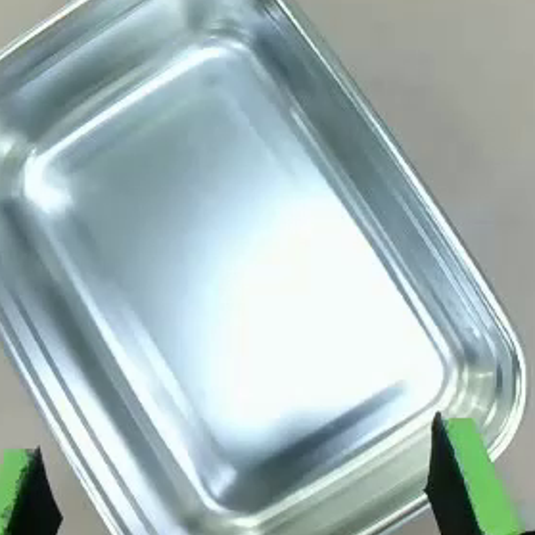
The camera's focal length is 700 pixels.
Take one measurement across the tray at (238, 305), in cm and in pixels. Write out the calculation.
Real size: about 12.6 cm
Edge pixels: (32, 391), (402, 158)
Apparent size = sqrt((402 - 32)^2 + (391 - 158)^2) = 437 px
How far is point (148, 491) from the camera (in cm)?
21.6
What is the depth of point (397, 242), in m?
0.234
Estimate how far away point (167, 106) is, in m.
0.259
